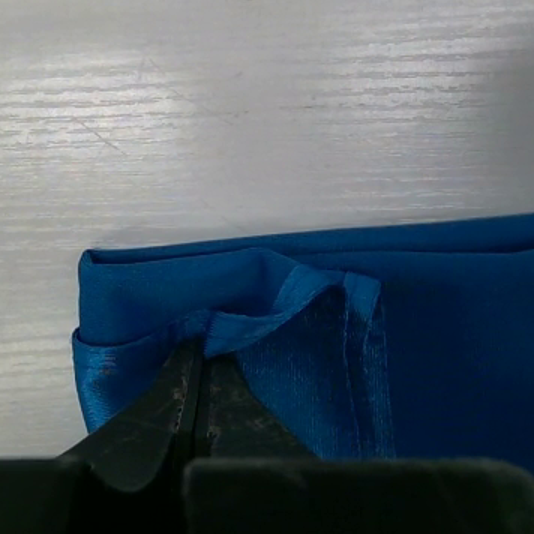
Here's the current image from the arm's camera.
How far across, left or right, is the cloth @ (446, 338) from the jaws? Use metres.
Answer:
0.060 to the right
